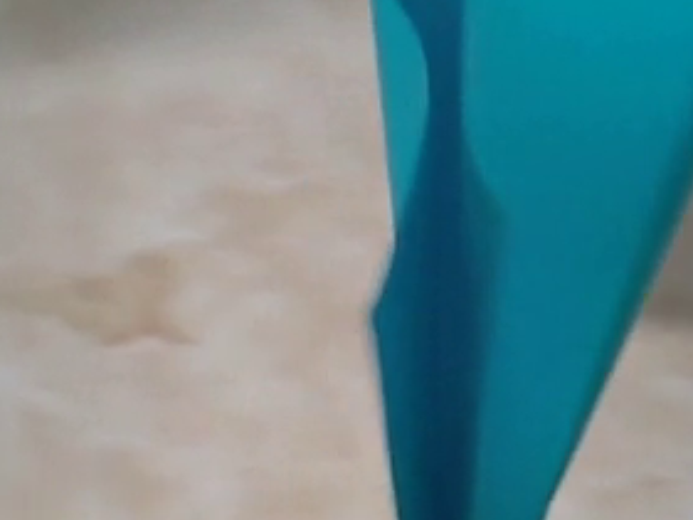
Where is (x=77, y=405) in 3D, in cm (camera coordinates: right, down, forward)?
(-8.0, 4.4, 29.7)

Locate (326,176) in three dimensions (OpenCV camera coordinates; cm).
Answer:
(-0.4, -2.0, 24.4)

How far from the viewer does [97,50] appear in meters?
0.290

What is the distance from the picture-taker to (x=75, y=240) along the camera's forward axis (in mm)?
296

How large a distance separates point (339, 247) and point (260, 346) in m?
0.036

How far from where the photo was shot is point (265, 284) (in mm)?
255

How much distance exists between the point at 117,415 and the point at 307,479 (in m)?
0.069

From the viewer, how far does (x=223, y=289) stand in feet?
0.864

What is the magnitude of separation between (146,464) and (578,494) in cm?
13.1

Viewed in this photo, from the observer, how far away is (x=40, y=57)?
30.4 cm

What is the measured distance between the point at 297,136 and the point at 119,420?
0.102 meters

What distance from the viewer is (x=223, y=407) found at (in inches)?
10.38

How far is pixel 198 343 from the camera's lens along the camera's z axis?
0.269 metres

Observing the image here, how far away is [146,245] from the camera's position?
0.917 ft

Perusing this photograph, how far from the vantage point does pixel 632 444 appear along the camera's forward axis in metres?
0.198

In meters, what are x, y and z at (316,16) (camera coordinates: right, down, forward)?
(-0.007, -0.059, 0.245)
